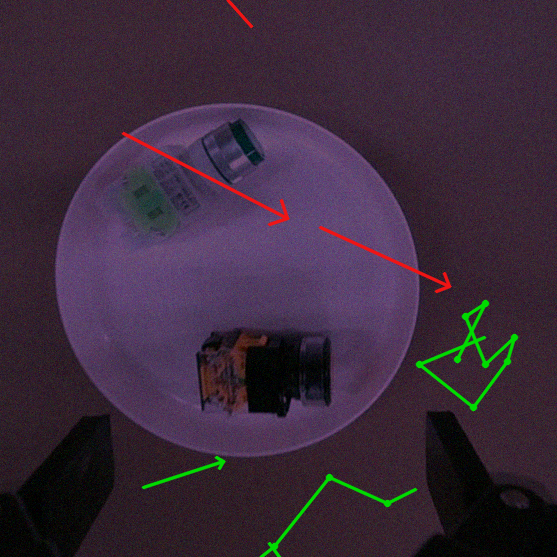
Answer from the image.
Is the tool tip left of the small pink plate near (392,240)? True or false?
true
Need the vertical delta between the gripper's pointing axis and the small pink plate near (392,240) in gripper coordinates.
up by 0.041 m
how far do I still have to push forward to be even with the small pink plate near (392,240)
0.111 m
